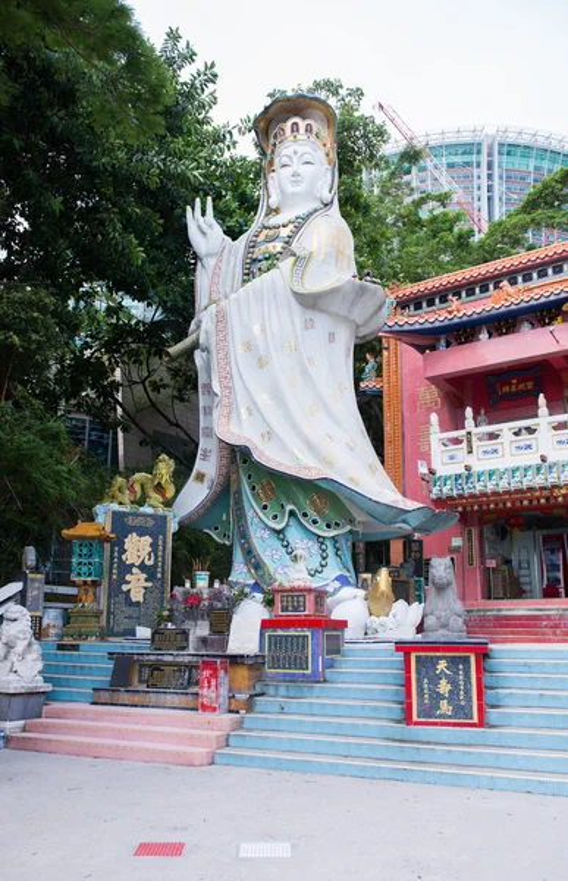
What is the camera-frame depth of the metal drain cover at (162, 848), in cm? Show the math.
Opposite edges: (135, 849), (184, 849)
True size across the line of sight: about 23.8 cm
Size in pixels = 184 - 135 = 49 px
Focal length: about 810 px
Depth = focal length * true size / size in pixels = 810 * 23.8 / 49 = 393.4 cm
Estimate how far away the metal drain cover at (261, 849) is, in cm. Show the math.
Opposite edges: (238, 850), (291, 850)
True size across the line of sight: about 25.6 cm
Size in pixels = 291 - 238 = 53 px
Depth = focal length * true size / size in pixels = 810 * 25.6 / 53 = 391.2 cm
